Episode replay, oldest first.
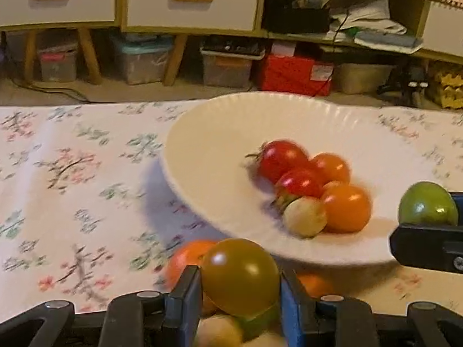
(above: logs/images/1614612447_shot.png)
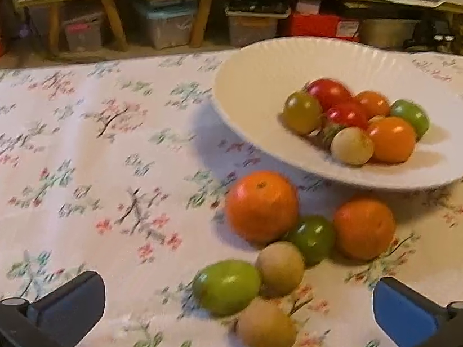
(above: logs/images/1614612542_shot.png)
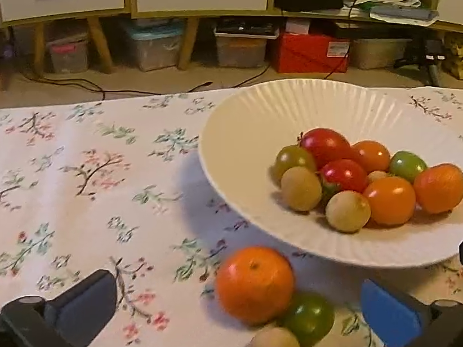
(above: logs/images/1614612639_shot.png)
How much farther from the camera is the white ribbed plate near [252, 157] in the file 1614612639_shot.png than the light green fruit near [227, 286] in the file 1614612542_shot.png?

9.8 cm

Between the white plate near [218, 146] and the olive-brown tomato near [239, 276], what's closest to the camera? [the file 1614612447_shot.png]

the olive-brown tomato

